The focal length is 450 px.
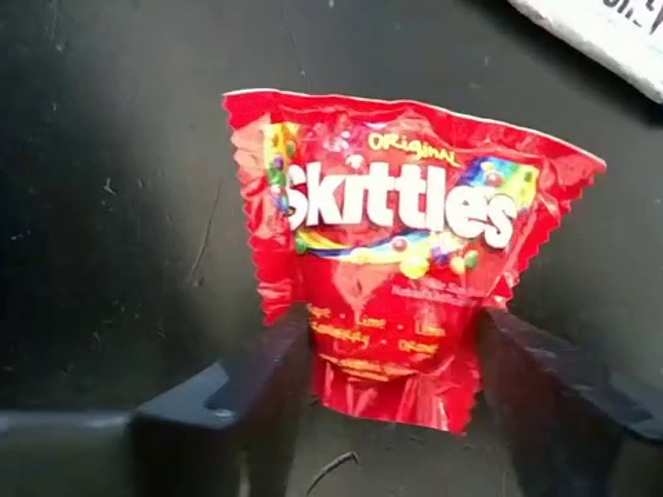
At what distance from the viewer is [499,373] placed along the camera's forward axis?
0.089 meters

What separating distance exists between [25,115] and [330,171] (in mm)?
79

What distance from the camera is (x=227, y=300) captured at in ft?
0.366

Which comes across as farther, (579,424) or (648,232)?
(648,232)

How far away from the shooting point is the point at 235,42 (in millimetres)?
109

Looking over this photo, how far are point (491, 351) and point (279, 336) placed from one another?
0.044 meters

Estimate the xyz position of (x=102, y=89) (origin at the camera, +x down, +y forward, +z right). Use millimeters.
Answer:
(-39, 110, -56)

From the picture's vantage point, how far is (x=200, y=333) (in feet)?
0.368

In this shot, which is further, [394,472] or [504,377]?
[394,472]

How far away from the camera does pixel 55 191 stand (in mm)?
112

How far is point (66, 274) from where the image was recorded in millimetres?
113

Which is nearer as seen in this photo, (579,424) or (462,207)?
(579,424)

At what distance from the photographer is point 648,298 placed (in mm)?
110

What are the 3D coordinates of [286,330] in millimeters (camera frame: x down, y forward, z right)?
(17, 91, -9)

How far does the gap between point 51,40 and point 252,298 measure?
8.0cm

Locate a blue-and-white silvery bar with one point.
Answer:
[637,42]

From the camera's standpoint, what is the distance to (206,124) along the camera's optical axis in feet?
0.360

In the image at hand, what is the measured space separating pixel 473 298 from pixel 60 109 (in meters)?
0.108
